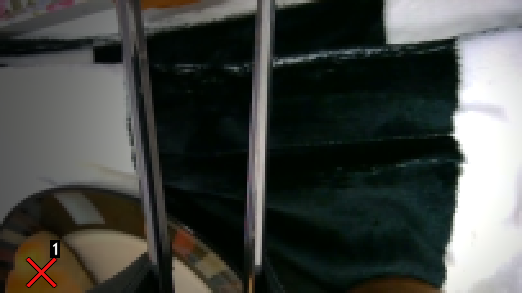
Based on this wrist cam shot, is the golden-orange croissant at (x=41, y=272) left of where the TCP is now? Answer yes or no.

yes

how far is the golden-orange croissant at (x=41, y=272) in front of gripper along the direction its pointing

3.1 centimetres

